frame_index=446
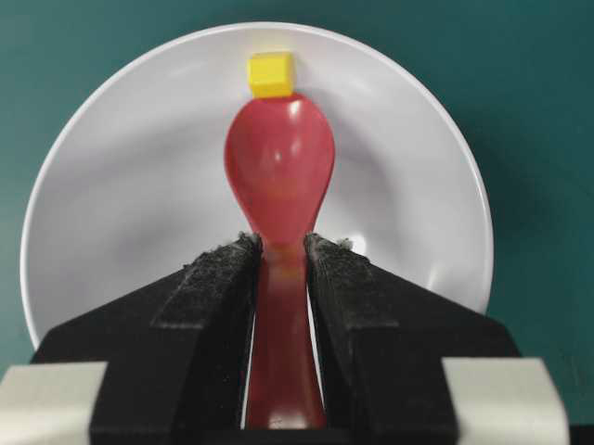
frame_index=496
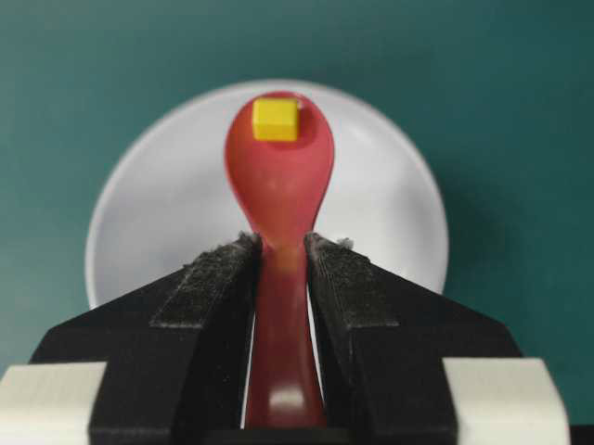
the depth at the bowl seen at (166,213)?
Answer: About 299 millimeters
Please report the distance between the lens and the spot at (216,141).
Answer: About 297 millimeters
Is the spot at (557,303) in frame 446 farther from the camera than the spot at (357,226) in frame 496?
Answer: No
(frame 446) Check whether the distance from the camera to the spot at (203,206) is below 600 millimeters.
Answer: Yes
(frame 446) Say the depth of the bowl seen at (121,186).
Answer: About 236 millimeters
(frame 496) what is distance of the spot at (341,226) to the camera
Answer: About 312 millimeters
